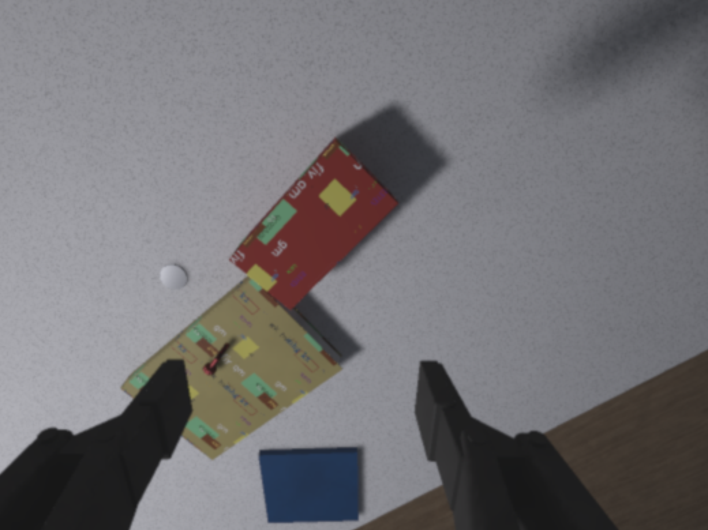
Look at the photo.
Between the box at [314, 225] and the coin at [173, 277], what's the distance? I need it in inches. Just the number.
5.8
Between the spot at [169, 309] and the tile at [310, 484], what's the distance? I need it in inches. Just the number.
9.8
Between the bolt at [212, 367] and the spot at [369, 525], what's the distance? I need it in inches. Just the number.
68.4
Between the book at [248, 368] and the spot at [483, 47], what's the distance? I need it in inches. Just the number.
12.6
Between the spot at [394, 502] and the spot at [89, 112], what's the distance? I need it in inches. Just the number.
19.5
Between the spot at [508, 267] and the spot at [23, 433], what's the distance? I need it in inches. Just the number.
20.5
